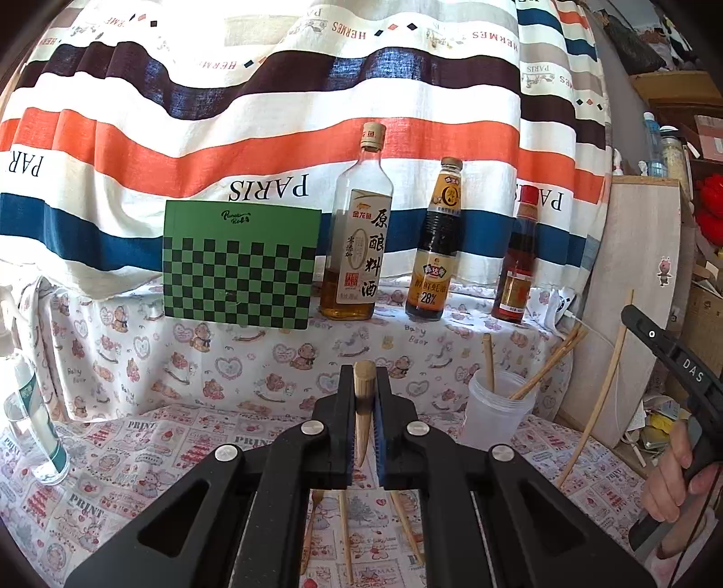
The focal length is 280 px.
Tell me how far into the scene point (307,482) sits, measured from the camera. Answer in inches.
2.4 in from the camera.
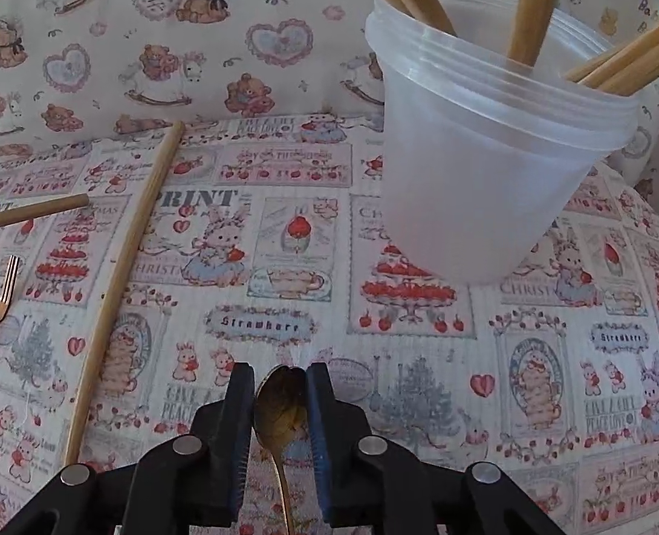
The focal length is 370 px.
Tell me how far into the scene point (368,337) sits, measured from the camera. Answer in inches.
5.6 in from the camera.
